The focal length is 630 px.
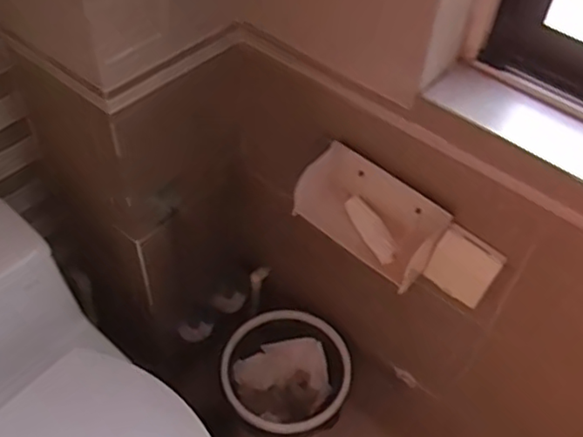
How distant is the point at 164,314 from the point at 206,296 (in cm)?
9.4

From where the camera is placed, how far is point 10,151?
3.557 ft

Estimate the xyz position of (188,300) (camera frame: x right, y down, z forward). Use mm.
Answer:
(-212, 170, 1307)

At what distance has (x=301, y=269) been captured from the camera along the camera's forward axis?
4.384 feet

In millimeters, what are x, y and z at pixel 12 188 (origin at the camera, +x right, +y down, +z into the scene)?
(-498, -54, 1137)

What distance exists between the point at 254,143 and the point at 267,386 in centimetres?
52.2

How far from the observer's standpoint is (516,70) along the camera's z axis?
2.823 feet

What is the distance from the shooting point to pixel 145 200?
1035 mm

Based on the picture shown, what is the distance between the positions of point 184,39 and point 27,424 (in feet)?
2.217

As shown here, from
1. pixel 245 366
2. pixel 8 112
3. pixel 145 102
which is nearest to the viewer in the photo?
pixel 145 102

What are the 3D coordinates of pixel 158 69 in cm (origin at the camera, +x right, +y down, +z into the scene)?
(-18.9, -21.2, 89.7)

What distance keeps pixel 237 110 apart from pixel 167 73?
16.2 centimetres

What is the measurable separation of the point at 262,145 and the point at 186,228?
208 millimetres

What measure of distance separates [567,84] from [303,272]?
2.206ft

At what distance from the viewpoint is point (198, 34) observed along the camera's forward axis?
2.932 feet

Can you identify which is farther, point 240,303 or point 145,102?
point 240,303

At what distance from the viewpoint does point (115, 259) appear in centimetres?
134.3

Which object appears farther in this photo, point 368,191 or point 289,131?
point 289,131

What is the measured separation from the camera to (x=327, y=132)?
3.782ft

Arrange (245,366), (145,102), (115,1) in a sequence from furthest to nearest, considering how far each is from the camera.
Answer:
(245,366)
(145,102)
(115,1)

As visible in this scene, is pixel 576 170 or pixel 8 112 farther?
pixel 8 112

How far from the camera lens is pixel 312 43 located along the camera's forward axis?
3.269 ft

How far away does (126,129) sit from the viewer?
93.4 cm
